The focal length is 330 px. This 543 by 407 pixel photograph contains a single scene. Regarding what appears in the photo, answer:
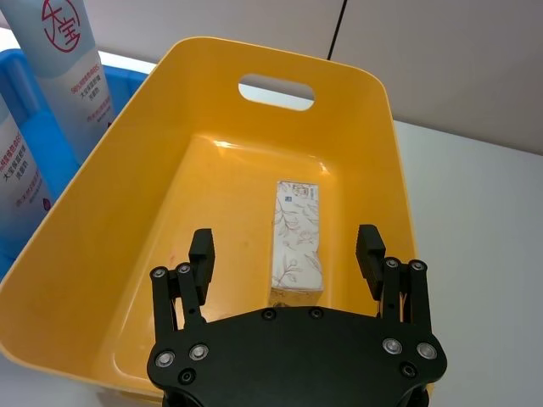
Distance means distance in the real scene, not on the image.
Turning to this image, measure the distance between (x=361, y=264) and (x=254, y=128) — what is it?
22.6 centimetres

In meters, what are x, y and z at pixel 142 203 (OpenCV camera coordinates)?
(-0.104, 0.002, 0.263)

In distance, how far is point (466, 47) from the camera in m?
0.361

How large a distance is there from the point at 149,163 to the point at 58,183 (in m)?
0.122

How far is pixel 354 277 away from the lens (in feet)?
0.860

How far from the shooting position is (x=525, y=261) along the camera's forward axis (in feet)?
1.099

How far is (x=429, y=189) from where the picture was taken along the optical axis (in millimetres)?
372

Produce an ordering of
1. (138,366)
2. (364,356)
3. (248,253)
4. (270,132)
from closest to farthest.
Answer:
(364,356), (138,366), (248,253), (270,132)

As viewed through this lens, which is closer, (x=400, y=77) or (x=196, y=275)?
(x=196, y=275)

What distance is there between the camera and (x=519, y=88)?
38.0cm

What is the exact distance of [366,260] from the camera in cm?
16.4

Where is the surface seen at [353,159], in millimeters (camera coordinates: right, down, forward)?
(78, -41, 326)

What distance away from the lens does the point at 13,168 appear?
0.691ft

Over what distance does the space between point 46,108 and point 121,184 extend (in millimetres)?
230

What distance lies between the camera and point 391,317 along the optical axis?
5.26 inches

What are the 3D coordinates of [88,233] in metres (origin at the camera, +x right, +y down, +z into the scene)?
(-0.110, 0.019, 0.197)

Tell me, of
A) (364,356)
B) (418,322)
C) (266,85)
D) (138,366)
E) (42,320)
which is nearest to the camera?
(364,356)

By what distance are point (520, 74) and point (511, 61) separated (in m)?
0.021

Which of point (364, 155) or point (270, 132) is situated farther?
point (270, 132)

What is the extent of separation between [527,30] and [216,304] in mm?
403

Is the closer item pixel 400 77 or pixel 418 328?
pixel 418 328

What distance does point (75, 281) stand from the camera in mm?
187
